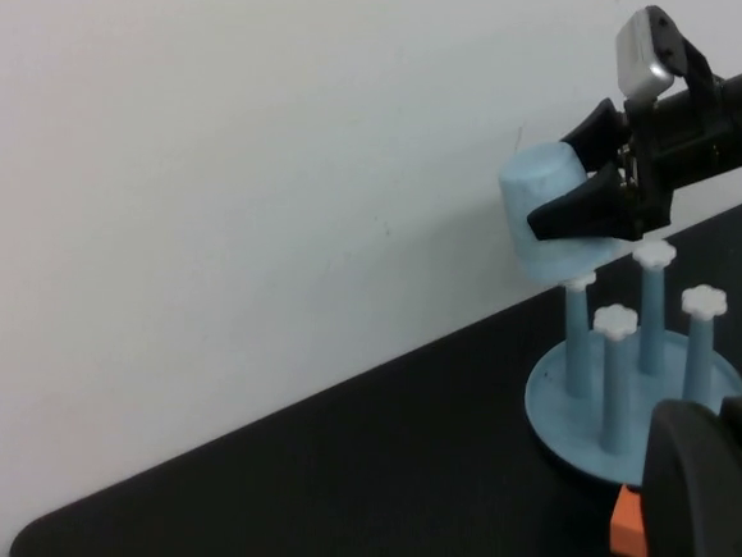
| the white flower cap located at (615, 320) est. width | 3.1 centimetres |
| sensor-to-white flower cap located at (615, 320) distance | 59.8 centimetres |
